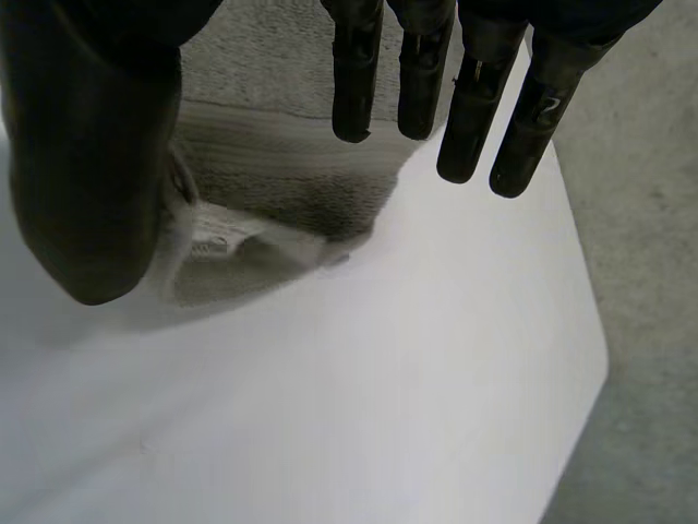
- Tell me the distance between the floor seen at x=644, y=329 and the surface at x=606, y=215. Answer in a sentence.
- A string stretched from the floor seen at x=644, y=329 to the surface at x=606, y=215 would measure 0.175 m.
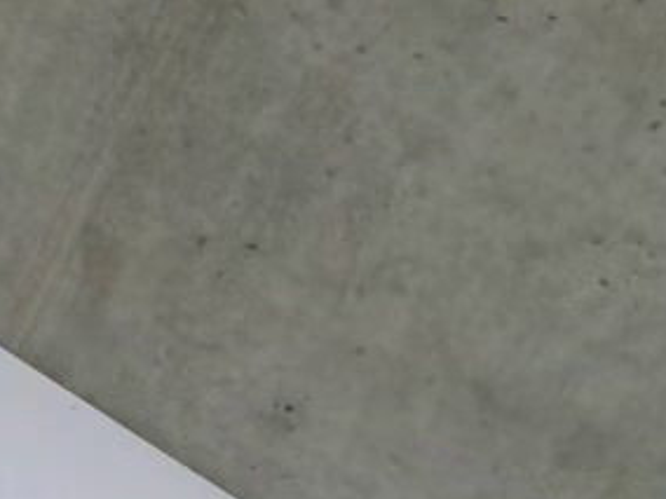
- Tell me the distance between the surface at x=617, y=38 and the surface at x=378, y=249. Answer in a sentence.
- A string stretched from the surface at x=617, y=38 to the surface at x=378, y=249 would measure 0.214 m.
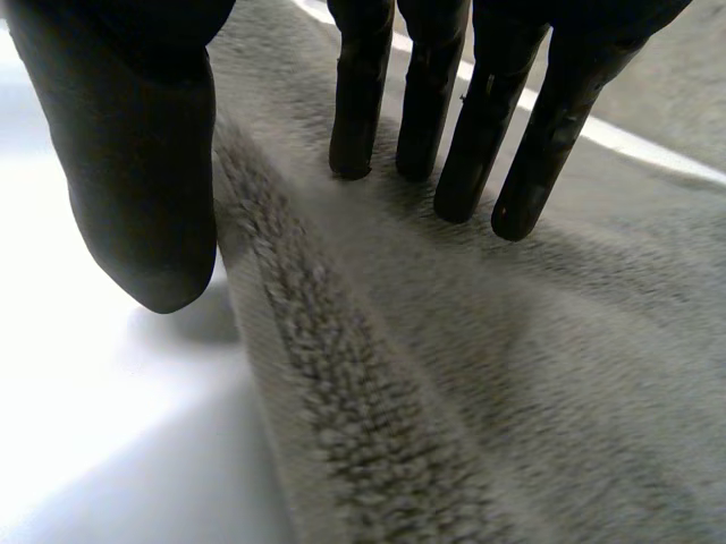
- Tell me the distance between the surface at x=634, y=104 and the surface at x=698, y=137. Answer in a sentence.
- A string stretched from the surface at x=634, y=104 to the surface at x=698, y=137 would measure 0.087 m.
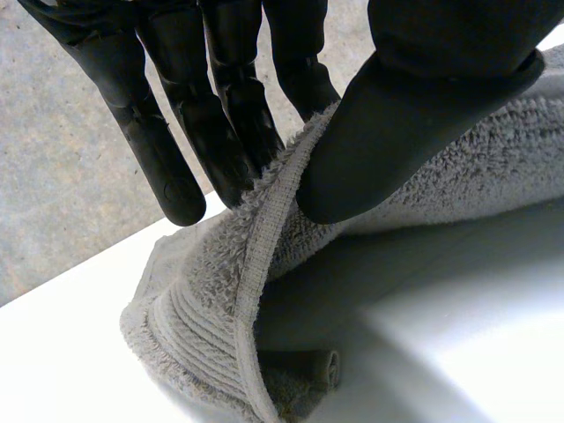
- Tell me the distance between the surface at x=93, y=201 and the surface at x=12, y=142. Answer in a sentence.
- A string stretched from the surface at x=93, y=201 to the surface at x=12, y=142 would measure 0.151 m.
